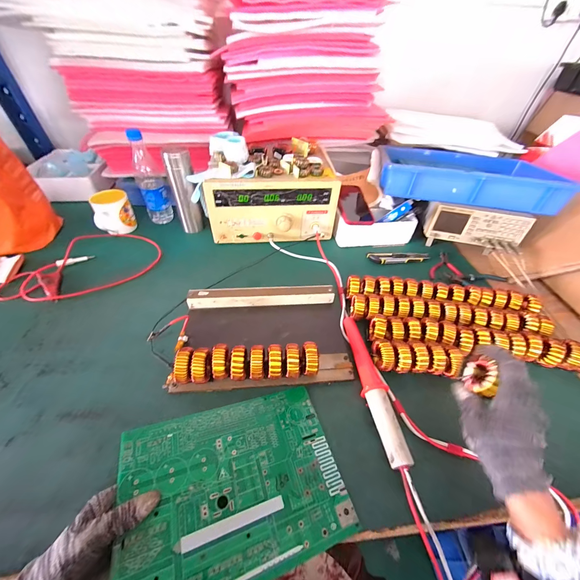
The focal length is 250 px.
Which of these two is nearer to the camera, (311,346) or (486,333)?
(311,346)

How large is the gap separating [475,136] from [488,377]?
820mm

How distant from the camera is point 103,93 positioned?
0.661 metres

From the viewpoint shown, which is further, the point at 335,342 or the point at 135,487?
the point at 335,342

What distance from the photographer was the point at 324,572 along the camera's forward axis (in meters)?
0.357

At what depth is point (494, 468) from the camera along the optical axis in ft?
0.845

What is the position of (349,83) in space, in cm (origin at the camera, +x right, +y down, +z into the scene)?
(16.2, -56.3, 69.5)

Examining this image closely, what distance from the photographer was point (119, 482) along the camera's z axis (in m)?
0.281

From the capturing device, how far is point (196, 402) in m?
0.391

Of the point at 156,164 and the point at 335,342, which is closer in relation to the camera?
the point at 335,342

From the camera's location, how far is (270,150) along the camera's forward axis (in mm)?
690

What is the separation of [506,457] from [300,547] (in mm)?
233

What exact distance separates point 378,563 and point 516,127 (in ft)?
5.540

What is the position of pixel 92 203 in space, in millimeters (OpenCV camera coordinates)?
(-476, -207, 612)

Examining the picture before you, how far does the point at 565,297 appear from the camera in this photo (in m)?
0.584

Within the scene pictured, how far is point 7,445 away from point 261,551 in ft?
1.170

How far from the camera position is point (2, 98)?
0.788 meters

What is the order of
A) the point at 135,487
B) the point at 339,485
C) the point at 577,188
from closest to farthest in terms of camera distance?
the point at 135,487, the point at 339,485, the point at 577,188

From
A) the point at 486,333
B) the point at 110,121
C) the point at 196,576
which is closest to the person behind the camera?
the point at 196,576

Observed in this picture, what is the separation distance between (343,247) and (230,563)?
621mm

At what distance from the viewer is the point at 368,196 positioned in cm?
73.2

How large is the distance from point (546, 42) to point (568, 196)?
2.820ft

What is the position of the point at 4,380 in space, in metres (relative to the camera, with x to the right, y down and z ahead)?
(-0.444, 0.141, 0.396)
